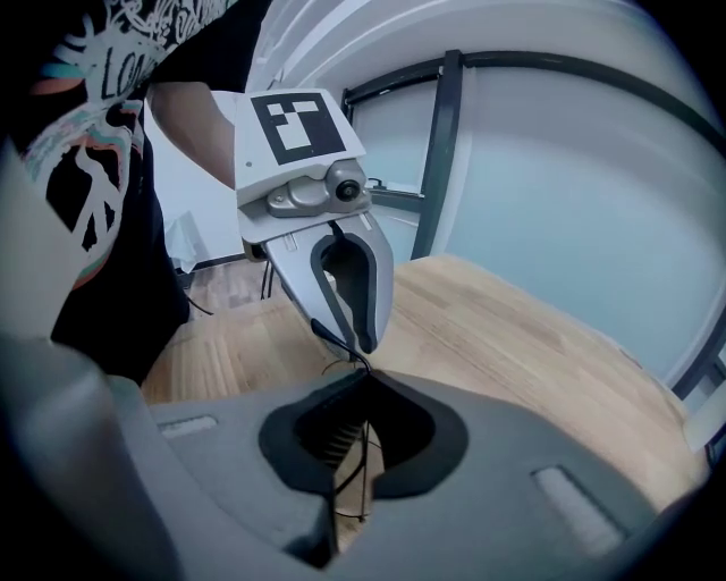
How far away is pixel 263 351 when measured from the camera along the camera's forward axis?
0.159m

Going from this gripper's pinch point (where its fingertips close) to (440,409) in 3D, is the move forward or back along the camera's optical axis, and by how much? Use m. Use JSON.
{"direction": "back", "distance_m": 0.052}

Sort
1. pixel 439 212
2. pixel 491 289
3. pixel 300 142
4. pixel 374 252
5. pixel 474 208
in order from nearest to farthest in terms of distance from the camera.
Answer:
pixel 300 142
pixel 374 252
pixel 491 289
pixel 474 208
pixel 439 212

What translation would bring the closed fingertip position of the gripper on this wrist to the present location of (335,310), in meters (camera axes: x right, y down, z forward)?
(-0.014, -0.036, 0.010)

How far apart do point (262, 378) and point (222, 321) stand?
0.355 ft

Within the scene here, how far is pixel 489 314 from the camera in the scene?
10.33 inches

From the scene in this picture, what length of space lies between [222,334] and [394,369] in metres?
0.200

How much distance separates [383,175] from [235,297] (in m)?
1.757

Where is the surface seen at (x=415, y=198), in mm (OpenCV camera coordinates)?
(300, -520, 929)

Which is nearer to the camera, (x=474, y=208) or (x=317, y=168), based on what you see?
(x=317, y=168)

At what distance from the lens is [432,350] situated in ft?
0.611

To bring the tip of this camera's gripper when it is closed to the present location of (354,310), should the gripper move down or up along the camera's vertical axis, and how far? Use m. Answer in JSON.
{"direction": "up", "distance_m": 0.031}

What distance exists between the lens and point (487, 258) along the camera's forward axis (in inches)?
30.71

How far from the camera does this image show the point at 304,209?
106mm

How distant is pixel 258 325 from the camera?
0.189 metres

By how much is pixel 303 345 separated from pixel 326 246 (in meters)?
0.115

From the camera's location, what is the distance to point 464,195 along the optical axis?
2.557 ft

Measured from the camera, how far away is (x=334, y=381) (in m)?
0.088

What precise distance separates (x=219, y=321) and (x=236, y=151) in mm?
205

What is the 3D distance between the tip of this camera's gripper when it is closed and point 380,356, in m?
0.073

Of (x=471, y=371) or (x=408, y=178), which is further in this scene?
(x=408, y=178)

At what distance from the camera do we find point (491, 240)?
0.740m

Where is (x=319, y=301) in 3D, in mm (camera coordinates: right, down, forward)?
(-31, 10, 113)

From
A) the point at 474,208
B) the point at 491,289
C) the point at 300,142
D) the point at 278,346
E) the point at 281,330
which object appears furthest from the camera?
the point at 474,208

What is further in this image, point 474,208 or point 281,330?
point 474,208

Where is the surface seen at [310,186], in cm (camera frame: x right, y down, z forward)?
(-3.7, -6.7, 10.4)

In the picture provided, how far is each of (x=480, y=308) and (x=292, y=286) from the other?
315mm
